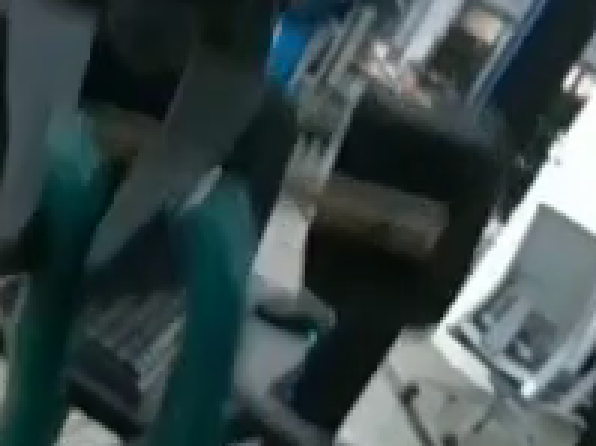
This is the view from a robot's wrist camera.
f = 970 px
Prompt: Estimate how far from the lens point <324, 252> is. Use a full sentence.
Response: The camera sees point <324, 252> at a depth of 26.7 centimeters.

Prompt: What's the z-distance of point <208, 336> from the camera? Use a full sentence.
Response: The image puts point <208, 336> at a depth of 19.3 centimeters.

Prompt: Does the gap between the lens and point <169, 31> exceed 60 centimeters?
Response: no

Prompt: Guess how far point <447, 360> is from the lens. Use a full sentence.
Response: The camera is separated from point <447, 360> by 439.1 centimeters.

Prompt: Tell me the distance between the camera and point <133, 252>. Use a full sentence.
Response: The image puts point <133, 252> at a depth of 19.2 centimeters.

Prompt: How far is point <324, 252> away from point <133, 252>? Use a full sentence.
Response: Point <324, 252> and point <133, 252> sit about 8.5 centimeters from each other.

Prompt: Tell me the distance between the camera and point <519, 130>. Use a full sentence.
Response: Along the camera's viewing axis, point <519, 130> is 61.3 centimeters out.

